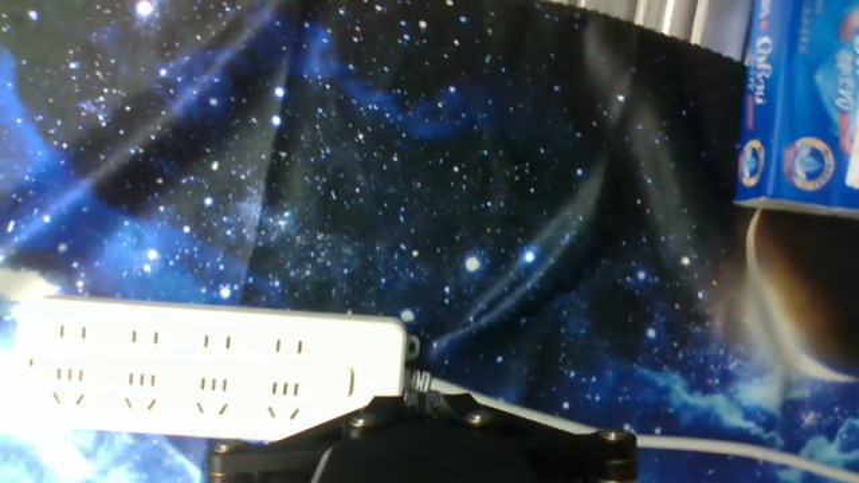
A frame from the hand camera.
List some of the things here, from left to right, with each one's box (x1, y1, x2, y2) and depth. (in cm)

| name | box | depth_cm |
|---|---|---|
| white power strip | [0, 297, 409, 441] | 35.6 |
| blue tissue package | [736, 0, 859, 216] | 36.2 |

